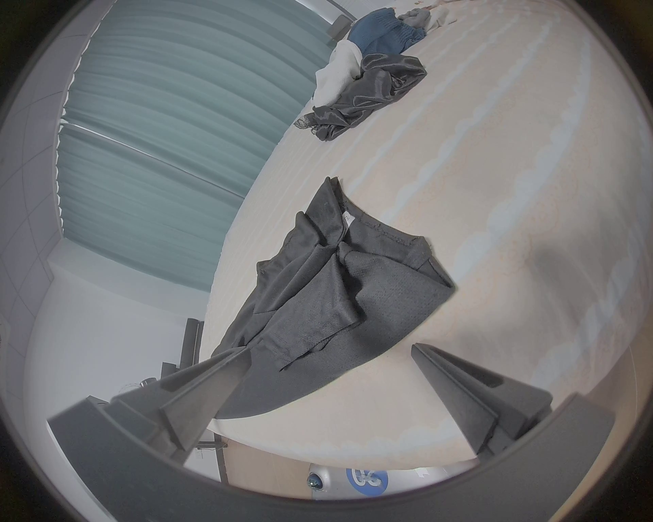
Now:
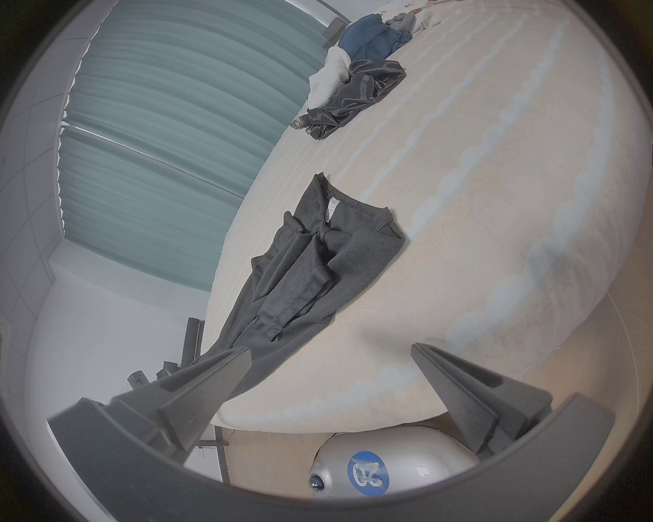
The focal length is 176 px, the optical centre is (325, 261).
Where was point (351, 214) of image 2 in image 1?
[370, 237]
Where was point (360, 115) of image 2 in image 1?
[374, 115]
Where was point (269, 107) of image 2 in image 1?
[271, 105]
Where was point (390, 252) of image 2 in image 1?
[430, 297]
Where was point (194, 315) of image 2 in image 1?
[193, 316]
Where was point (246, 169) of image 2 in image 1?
[247, 168]
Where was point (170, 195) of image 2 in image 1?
[169, 194]
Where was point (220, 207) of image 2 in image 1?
[220, 207]
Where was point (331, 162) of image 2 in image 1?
[341, 168]
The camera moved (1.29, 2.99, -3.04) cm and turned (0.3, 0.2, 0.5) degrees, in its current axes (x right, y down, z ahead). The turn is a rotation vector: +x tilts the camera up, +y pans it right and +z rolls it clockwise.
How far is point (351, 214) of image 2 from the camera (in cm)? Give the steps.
Match in image 1: (370, 237)
Lens distortion: small
With the camera's turn undone = (370, 237) rotated by (-0.3, -0.2, -0.5) degrees = (369, 238)
Shift in y = 238 - 214 = 24 px
Pixels from centre = 238 - 261 = -23 px
Depth = (focal length * move down - pixels from centre * move ahead) / shift = (176 * 2.99 - (-23) * (-3.04)) / 24 = (526.24 - 69.92) / 24 = 456.32 / 24 = 19.0 cm
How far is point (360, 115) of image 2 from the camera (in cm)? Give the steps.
Match in image 1: (374, 115)
Lens distortion: too large to triangulate
Depth by eye: about 25.0 cm
